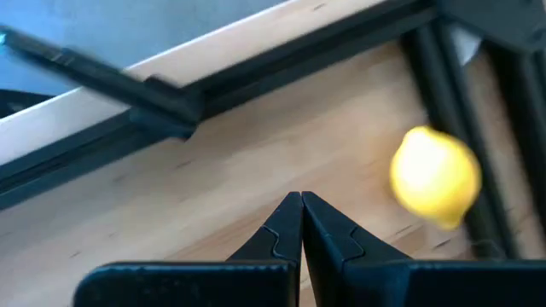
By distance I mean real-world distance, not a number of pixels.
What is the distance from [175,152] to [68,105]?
0.195 feet

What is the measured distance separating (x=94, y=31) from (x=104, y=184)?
73.1 centimetres

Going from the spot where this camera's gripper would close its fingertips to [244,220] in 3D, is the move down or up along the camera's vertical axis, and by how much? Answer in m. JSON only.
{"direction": "down", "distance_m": 0.022}

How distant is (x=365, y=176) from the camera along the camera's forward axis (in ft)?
0.572

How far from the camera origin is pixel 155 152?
15.5cm

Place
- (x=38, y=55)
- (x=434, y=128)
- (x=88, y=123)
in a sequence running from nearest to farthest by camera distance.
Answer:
(x=38, y=55) → (x=88, y=123) → (x=434, y=128)

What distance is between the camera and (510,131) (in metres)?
0.184

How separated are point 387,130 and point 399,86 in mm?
28

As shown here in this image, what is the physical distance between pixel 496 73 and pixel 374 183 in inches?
4.18

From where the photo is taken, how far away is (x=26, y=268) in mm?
153

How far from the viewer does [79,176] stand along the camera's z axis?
0.137m

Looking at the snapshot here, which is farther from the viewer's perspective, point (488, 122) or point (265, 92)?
point (488, 122)

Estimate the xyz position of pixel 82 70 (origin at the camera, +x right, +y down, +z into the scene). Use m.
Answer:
(-0.083, -0.035, 0.116)

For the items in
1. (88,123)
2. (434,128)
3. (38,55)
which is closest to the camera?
(38,55)

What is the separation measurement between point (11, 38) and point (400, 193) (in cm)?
19.8

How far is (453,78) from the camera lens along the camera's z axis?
15.5 centimetres

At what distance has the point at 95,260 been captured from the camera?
6.21 inches

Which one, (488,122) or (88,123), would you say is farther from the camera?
(488,122)

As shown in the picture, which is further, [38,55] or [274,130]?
[274,130]

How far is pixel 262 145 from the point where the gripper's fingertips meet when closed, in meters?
0.062

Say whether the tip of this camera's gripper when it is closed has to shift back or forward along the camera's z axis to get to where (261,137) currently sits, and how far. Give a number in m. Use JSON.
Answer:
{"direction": "forward", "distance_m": 0.053}

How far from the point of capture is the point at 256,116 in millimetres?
161

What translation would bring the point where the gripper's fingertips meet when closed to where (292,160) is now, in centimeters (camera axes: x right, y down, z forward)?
(-0.2, -1.4, 5.7)

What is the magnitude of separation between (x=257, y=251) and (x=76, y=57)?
117 mm

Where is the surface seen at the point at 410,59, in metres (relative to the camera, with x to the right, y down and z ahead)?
(0.080, -0.057, 0.165)

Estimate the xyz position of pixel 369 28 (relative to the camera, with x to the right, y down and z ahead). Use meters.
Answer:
(0.048, -0.066, 0.145)

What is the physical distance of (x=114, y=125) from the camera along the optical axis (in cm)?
13.3
